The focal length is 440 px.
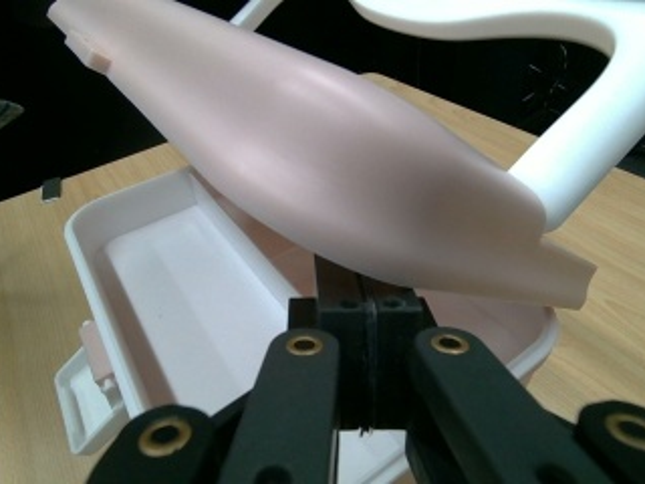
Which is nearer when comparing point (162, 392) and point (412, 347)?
point (412, 347)

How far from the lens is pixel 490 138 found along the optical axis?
540 millimetres

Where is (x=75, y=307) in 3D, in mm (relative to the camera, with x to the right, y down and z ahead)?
(-211, 56, 370)

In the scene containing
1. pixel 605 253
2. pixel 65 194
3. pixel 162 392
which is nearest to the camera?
pixel 162 392

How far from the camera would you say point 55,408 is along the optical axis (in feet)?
0.985

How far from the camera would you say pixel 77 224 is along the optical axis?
0.787 ft

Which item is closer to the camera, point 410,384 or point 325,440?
point 325,440

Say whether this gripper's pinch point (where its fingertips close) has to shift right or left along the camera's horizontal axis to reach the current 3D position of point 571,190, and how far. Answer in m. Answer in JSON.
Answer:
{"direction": "right", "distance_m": 0.047}

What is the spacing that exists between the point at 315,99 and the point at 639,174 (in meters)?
1.913

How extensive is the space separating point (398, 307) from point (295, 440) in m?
0.035

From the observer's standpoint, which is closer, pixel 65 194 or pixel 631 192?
pixel 631 192

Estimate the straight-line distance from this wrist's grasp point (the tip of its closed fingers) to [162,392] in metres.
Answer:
0.121

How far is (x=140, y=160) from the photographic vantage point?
55.4 cm

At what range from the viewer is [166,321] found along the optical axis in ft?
0.709

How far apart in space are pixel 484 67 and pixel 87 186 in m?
1.348

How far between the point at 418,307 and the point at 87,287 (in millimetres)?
174

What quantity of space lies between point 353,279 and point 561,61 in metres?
2.089

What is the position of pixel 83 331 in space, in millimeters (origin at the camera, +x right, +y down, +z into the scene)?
(-102, 38, 184)

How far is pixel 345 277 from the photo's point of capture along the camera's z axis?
3.51 inches

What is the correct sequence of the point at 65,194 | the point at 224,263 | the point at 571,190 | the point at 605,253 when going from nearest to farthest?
the point at 571,190
the point at 224,263
the point at 605,253
the point at 65,194

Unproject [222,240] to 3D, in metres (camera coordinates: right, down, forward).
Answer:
(-0.059, -0.001, 0.257)

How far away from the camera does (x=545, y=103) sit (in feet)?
6.146

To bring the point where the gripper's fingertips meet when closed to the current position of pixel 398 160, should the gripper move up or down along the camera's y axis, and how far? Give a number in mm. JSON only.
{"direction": "up", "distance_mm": 19}

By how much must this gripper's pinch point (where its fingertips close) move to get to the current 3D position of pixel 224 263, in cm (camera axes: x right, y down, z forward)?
(-6.2, 0.5, 13.2)

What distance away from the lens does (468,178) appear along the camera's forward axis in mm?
74

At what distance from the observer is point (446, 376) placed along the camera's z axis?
0.062 meters

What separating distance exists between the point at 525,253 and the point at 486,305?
4.72 inches
